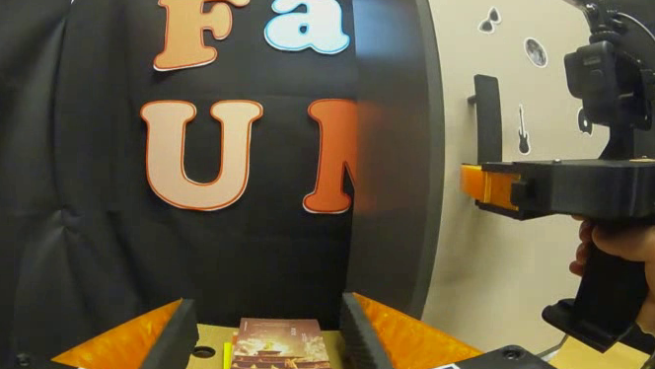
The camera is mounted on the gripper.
Depth estimate for the handle at (486,120), please. Measure in inches. Answer in JSON. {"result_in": 12}
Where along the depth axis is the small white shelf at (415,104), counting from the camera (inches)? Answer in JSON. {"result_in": null}
